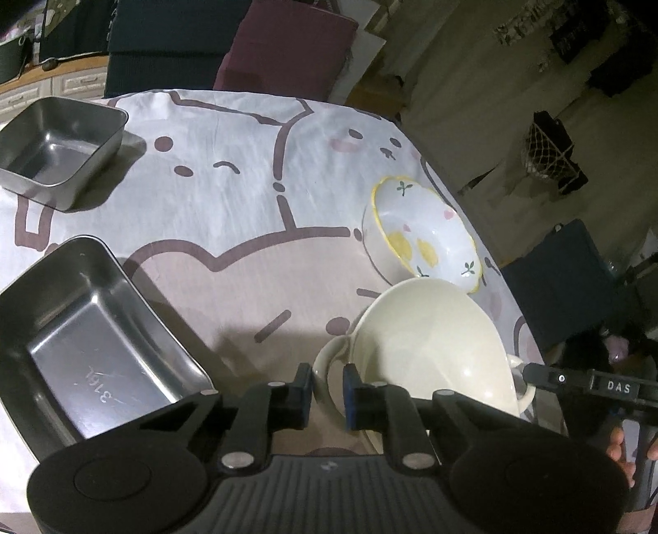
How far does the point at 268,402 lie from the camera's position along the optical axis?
90mm

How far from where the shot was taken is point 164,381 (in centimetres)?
17.1

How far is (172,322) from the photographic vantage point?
7.50 inches

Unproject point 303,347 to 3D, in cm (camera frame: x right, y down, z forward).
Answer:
(-1.9, 3.5, 22.8)

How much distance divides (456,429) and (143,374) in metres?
0.180

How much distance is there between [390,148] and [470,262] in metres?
0.239

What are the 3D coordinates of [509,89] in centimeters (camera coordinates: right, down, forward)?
(135.8, -158.6, 159.5)

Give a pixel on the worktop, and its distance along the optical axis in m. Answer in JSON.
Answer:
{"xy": [247, 185], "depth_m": 0.273}

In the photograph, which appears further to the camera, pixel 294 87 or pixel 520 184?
pixel 520 184

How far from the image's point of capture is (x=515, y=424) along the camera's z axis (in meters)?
0.071

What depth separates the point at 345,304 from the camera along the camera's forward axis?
0.862 feet

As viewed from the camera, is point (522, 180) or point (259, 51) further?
point (522, 180)

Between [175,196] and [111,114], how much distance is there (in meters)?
0.108

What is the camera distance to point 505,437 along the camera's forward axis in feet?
0.203

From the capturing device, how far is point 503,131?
1.791m

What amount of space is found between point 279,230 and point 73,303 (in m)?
0.182

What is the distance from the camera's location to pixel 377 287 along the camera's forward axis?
0.291m

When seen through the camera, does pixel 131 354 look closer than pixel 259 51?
Yes
